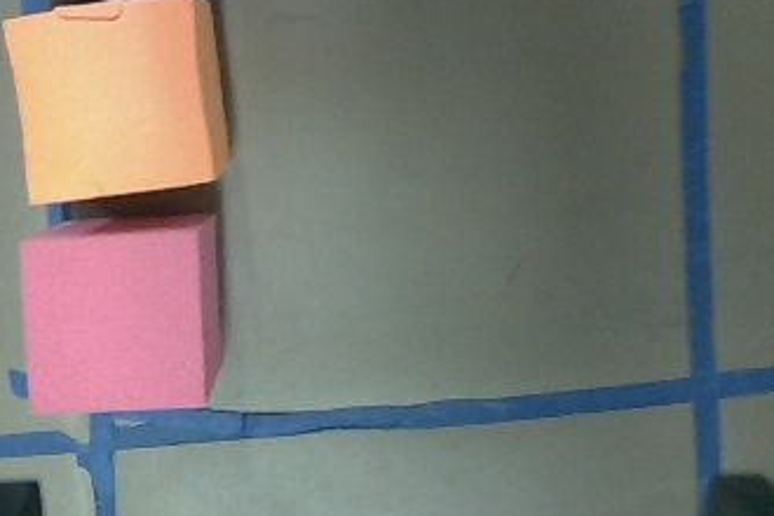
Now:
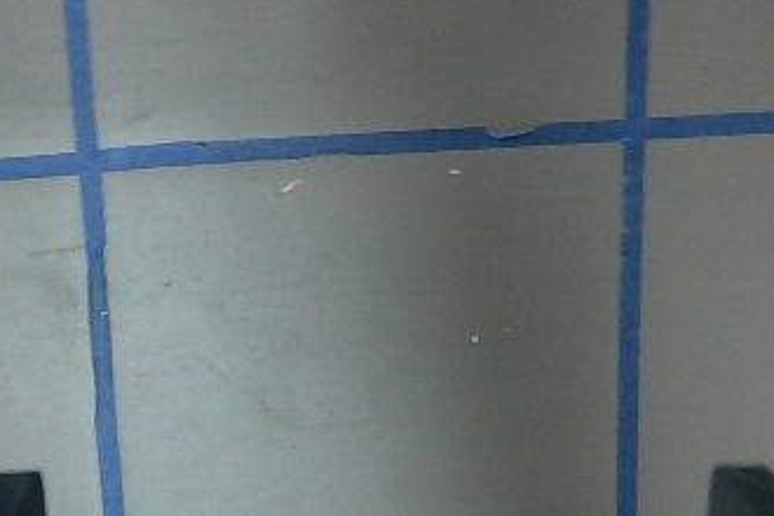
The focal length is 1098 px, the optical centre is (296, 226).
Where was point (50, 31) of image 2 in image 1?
[668, 243]
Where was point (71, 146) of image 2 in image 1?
[686, 370]
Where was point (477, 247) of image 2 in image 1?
out of view
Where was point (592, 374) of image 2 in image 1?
out of view
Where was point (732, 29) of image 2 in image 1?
out of view
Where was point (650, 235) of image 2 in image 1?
out of view
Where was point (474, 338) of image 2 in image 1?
out of view
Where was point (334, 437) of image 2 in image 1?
out of view
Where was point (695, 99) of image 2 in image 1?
out of view
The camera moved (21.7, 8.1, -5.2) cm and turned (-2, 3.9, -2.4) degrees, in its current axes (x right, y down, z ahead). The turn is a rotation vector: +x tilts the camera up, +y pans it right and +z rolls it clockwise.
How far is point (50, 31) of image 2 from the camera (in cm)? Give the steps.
Same point in image 1: (668, 243)
Lens distortion: small
Corrected for the turn = (668, 243) rotated by (2, -3.9, 2.4) degrees = (586, 218)
Parallax in x = 586 - 50 = 536 px
Pixels from centre = 586 - 296 = 290 px
Depth = (focal length * move right - pixels from centre * move ahead) / parallax = (1098 * 21.7 - 290 * (-5.2)) / 536 = (23826.6 - (-1508)) / 536 = 25334.6 / 536 = 47.3 cm
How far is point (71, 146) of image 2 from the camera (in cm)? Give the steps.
Same point in image 1: (686, 370)
Lens distortion: small
Corrected for the turn = (686, 370) rotated by (2, -3.9, 2.4) degrees = (597, 343)
Parallax in x = 597 - 71 = 526 px
Pixels from centre = 597 - 296 = 301 px
Depth = (focal length * move right - pixels from centre * move ahead) / parallax = (1098 * 21.7 - 301 * (-5.2)) / 526 = (23826.6 - (-1565.2)) / 526 = 25391.8 / 526 = 48.3 cm
